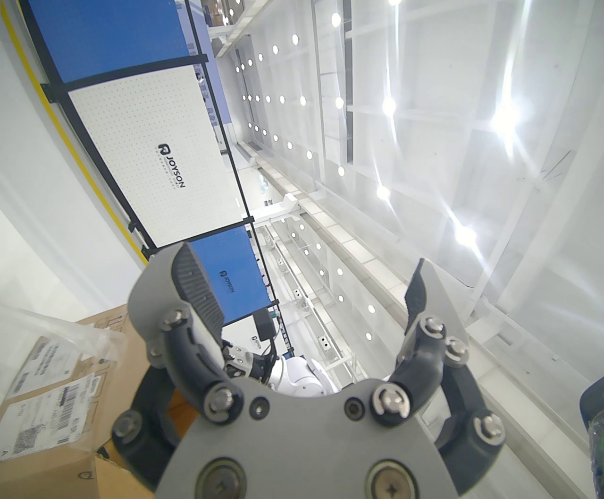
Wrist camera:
The scene depth at pixel <144, 125> is 1.78 m.
Pixel <173, 99> lies at roughly 1.77 m from the camera.
Of pixel <242, 325> and pixel <247, 210>, the camera is farther from pixel <242, 325>.
